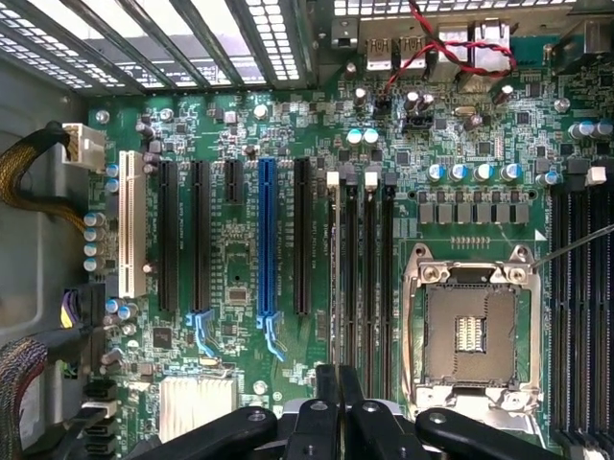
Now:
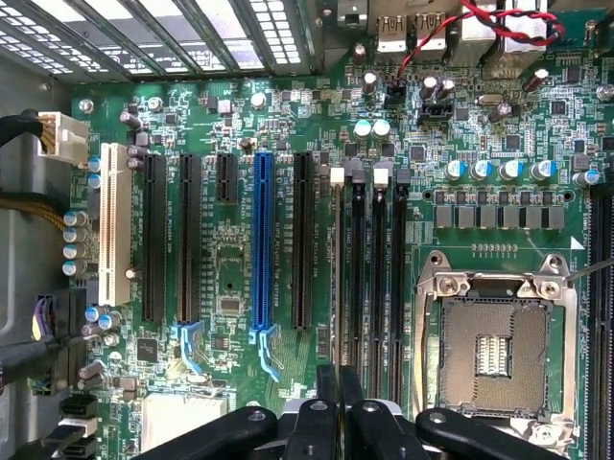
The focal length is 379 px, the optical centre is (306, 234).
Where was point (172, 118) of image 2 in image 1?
[182, 127]
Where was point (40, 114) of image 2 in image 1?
[64, 125]
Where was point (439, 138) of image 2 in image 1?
[421, 145]
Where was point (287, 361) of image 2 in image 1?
[290, 344]
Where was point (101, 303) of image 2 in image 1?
[121, 295]
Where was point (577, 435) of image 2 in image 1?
[541, 400]
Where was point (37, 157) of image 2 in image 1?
[60, 164]
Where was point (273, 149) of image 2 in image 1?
[275, 155]
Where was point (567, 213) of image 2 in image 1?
[531, 209]
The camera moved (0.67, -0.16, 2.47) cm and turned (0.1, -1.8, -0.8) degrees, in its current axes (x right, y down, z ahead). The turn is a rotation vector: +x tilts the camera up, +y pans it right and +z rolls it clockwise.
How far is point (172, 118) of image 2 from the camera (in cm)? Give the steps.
Match in image 1: (182, 127)
Lens distortion: small
Without the rotation = (182, 127) rotated by (-0.1, 1.8, 0.8) degrees = (197, 127)
Shift in x = 197 - 172 = 25 px
Pixels from centre = 197 - 306 = -109 px
Depth = (focal length * move right - pixels from centre * move ahead) / shift = (379 * 0.67 - (-109) * 2.47) / 25 = (253.93 - (-269.23)) / 25 = 523.16 / 25 = 20.9 cm
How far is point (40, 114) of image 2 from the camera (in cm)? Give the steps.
Match in image 1: (64, 125)
Lens distortion: small
Without the rotation = (64, 125) rotated by (-0.1, 1.8, 0.8) degrees = (82, 125)
Shift in x = 82 - 40 = 42 px
Pixels from centre = 82 - 306 = -224 px
Depth = (focal length * move right - pixels from centre * move ahead) / shift = (379 * 0.67 - (-224) * 2.47) / 42 = (253.93 - (-553.28)) / 42 = 807.21 / 42 = 19.2 cm
